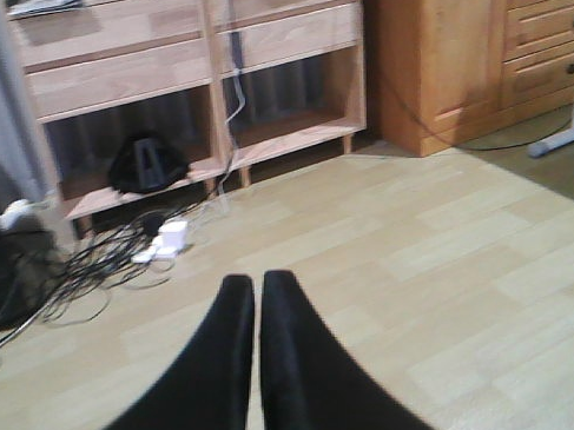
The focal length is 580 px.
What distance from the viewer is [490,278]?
5.207ft

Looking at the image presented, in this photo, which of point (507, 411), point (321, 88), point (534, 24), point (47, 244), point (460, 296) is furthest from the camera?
point (321, 88)

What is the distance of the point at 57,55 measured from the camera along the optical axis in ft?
5.329

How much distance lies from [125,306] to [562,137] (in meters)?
1.636

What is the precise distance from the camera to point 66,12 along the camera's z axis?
158.8cm

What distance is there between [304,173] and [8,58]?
112.0 centimetres

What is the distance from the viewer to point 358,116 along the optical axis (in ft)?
7.468

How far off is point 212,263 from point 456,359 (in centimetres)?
74.5

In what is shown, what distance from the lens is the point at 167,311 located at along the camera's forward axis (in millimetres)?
1589

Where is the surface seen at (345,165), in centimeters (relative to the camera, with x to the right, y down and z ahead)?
(22.4, -18.8, 223.9)

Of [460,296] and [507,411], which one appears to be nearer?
[507,411]

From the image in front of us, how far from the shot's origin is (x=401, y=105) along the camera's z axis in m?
2.219

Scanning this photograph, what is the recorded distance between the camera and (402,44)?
2.082 meters

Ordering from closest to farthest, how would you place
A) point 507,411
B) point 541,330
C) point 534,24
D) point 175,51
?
point 507,411 < point 541,330 < point 175,51 < point 534,24

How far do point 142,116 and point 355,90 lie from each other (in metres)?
0.819

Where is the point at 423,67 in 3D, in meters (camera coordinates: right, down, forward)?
(0.478, -0.516, 2.048)

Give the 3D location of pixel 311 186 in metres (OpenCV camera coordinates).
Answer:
(0.089, -0.102, 2.121)

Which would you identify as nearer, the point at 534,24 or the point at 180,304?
the point at 180,304

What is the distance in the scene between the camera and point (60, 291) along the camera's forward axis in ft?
5.625

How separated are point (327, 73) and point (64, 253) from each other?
4.034ft

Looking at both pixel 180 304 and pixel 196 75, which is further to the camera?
pixel 196 75

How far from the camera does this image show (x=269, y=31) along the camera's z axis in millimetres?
1889

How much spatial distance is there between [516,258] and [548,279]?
0.356ft
